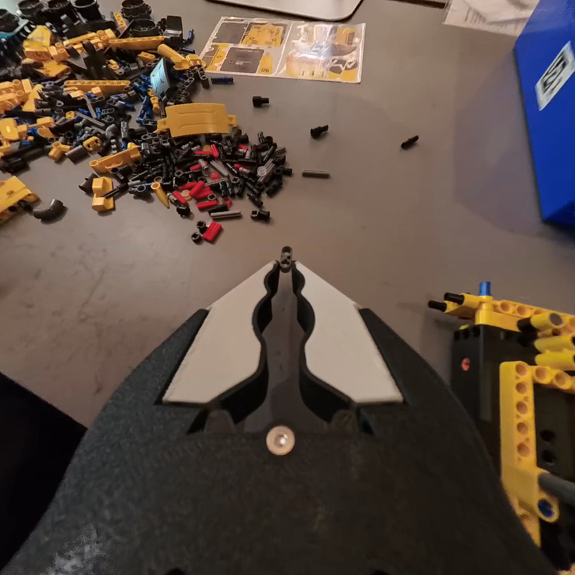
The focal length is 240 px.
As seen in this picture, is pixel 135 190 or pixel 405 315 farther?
pixel 135 190

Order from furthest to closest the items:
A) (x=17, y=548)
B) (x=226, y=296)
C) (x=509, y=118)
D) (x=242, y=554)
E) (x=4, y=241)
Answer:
(x=509, y=118)
(x=4, y=241)
(x=17, y=548)
(x=226, y=296)
(x=242, y=554)

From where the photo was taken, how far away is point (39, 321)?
0.536 ft

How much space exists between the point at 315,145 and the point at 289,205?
76mm

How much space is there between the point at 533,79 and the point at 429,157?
13.8 centimetres

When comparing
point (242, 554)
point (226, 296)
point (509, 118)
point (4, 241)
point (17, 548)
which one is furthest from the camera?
point (509, 118)

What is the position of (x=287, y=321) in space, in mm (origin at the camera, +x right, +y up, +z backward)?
(0, -23, -159)

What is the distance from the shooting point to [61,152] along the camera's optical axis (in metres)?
0.223

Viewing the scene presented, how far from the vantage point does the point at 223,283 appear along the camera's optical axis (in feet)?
0.563

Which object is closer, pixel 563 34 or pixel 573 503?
pixel 573 503

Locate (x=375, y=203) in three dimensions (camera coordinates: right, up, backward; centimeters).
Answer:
(7.2, 6.8, -19.7)

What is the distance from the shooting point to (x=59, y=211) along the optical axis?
200mm

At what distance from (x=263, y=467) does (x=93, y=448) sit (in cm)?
3.9

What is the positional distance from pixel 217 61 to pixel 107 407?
372 mm

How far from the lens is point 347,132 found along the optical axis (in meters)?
0.232

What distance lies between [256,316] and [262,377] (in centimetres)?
2.7

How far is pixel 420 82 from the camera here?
0.854 feet

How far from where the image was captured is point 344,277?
0.171m

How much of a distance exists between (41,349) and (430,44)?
48.5cm

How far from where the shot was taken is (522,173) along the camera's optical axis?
0.672 ft

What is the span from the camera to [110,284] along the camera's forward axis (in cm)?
17.3

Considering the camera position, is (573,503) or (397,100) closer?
(573,503)

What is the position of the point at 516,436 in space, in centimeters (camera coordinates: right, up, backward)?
(9.5, -6.2, -10.0)
